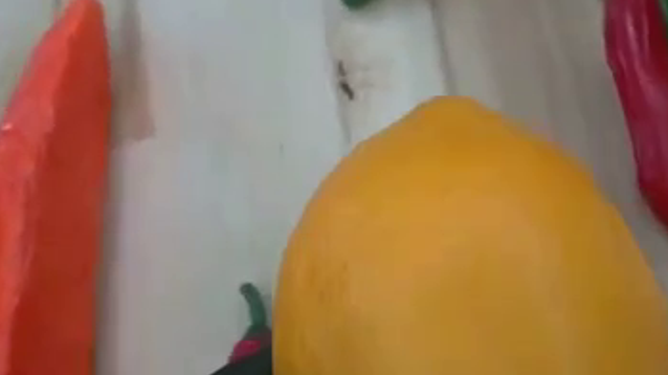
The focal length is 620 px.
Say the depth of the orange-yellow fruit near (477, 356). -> 71 millimeters
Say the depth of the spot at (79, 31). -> 163 millimeters
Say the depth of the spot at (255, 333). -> 136 millimeters
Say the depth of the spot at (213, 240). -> 151 millimeters
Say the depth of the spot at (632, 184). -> 121 millimeters
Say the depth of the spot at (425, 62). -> 145 millimeters
